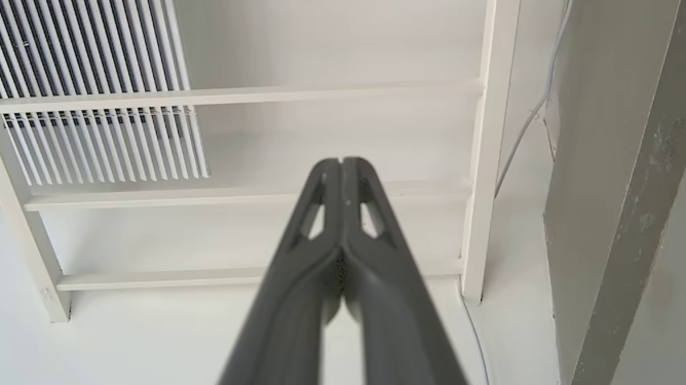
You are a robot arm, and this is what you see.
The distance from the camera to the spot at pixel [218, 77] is 40.5 inches.
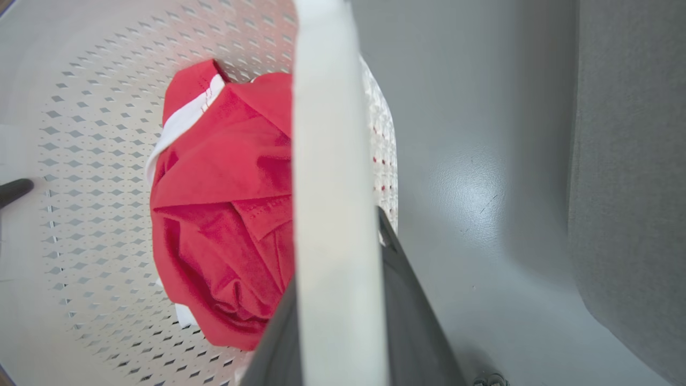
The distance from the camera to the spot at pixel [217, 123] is 5.9 inches.
